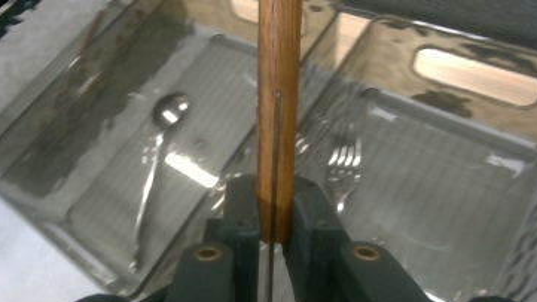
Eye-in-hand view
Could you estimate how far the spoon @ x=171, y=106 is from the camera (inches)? 13.1 inches
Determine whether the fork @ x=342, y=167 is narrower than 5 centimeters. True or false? true
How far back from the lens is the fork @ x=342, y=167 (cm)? 26.9 centimeters
